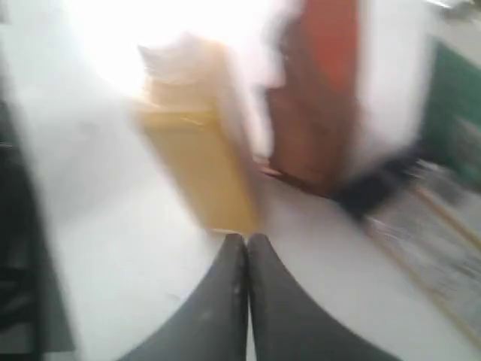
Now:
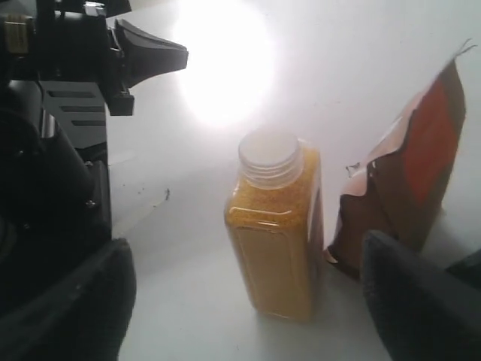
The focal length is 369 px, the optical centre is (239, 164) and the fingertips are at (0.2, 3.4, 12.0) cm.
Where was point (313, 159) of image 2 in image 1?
[216, 52]
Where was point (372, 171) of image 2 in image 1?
[286, 53]
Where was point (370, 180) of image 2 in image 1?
[287, 65]
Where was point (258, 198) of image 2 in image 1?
[170, 96]
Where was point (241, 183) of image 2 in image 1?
[149, 81]
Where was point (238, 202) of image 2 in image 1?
[149, 103]
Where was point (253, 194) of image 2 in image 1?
[163, 91]
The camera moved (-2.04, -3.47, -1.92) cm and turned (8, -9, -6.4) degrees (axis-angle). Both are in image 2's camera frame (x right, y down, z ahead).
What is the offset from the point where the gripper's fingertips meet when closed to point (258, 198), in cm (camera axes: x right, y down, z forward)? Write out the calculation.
In image 1: (170, 96)
Lens distortion: small
Without the rotation = (170, 96) rotated by (-8, 9, 6.4) degrees = (234, 145)
Parallax in y = 145 - 198 = -53 px
Pixels from centre = 145 - 164 = -19 px
Depth = (focal length × move down - pixels from centre × move ahead) / parallax = (369 × (-3.47) - (-19) × (-1.92)) / (-53) = (-1280.43 - 36.48) / (-53) = -1316.91 / (-53) = 24.8 cm
Right of the camera = (x - centre x) × depth / focal length = (258 - 239) × 24.8 / 369 = 1.3 cm
Down from the camera = (y - centre y) × depth / focal length = (198 - 164) × 24.8 / 369 = 2.3 cm
From the fingertips = (right, down, depth) - fingertips = (1.3, 2.3, 24.8) - (0.2, 3.4, 12.0) = (1.1, -1.1, 12.8) cm
Between the fingers? no
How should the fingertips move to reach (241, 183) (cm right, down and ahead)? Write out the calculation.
In image 1: (149, 81)
Lens distortion: small
Without the rotation = (149, 81) rotated by (-8, 9, 6.4) degrees = (216, 129)
Parallax in y = 129 - 183 = -54 px
Pixels from centre = 129 - 164 = -35 px
Depth = (focal length × move down - pixels from centre × move ahead) / parallax = (369 × (-3.47) - (-35) × (-1.92)) / (-54) = (-1280.43 - 67.2) / (-54) = -1347.63 / (-54) = 25.0 cm
Right of the camera = (x - centre x) × depth / focal length = (241 - 239) × 25.0 / 369 = 0.1 cm
Down from the camera = (y - centre y) × depth / focal length = (183 - 164) × 25.0 / 369 = 1.3 cm
From the fingertips = (right, down, depth) - fingertips = (0.1, 1.3, 25.0) - (0.2, 3.4, 12.0) = (-0.1, -2.1, 13.0) cm
Between the fingers? no
